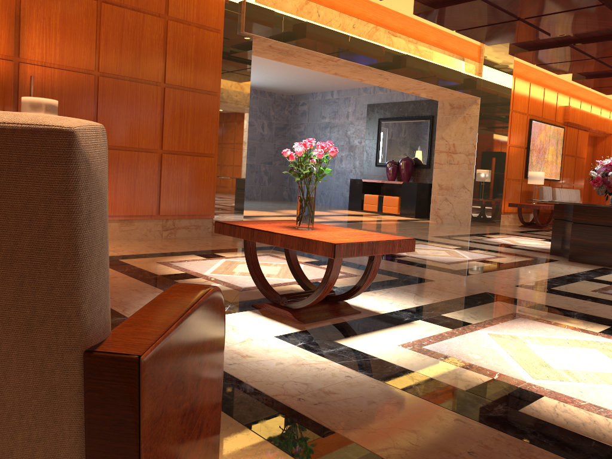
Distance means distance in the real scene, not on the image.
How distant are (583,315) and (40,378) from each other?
12.6 ft

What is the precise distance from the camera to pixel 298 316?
324 cm

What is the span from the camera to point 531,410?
2128 mm

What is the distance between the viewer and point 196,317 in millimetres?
1170

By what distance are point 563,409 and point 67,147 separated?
7.06 ft

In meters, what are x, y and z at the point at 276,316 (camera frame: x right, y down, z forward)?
(-0.18, 0.67, 3.30)

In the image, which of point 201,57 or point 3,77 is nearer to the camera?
point 3,77

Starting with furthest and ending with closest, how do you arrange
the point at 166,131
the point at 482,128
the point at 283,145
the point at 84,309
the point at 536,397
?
the point at 283,145, the point at 482,128, the point at 166,131, the point at 536,397, the point at 84,309

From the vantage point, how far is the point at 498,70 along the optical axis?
11598mm

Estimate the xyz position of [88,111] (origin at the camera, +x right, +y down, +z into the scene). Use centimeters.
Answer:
(-239, -106, 582)

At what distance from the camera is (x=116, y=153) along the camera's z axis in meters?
6.07

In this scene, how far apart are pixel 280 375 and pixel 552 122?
13.6 m

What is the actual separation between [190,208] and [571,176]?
1219cm

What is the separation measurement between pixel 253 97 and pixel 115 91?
1069 centimetres

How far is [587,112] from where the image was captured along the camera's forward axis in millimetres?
14950

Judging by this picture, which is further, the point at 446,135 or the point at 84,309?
the point at 446,135

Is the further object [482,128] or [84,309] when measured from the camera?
[482,128]

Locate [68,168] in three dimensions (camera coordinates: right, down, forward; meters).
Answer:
(-0.37, -0.06, 0.84)

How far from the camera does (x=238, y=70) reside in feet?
23.4

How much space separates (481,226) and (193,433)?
11201 mm

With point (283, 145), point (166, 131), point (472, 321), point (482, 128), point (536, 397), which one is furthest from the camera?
point (283, 145)

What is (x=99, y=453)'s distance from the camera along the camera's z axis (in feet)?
3.01

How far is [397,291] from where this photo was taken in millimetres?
4240
